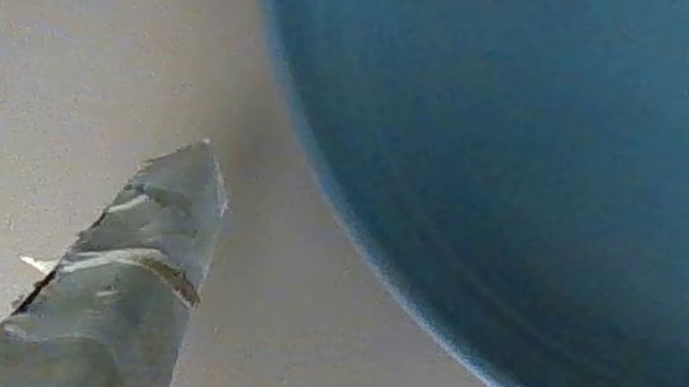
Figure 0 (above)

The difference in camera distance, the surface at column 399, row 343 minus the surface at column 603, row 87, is -0.024 m.
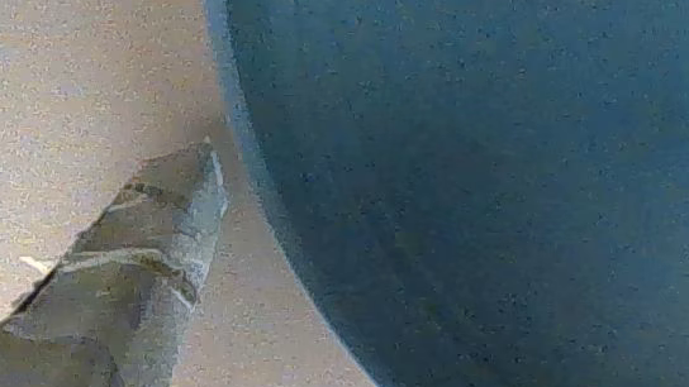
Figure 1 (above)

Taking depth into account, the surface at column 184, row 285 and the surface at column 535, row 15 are 0.079 m apart.
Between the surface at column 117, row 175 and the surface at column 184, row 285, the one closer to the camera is the surface at column 184, row 285.
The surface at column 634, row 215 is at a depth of 0.141 m.
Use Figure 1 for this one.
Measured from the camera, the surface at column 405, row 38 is 0.139 m away.
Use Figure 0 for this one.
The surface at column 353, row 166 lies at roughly 0.148 m from the camera.
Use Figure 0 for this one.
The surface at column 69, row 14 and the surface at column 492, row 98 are 0.081 m apart.
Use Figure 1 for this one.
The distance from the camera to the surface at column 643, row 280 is 0.139 m.
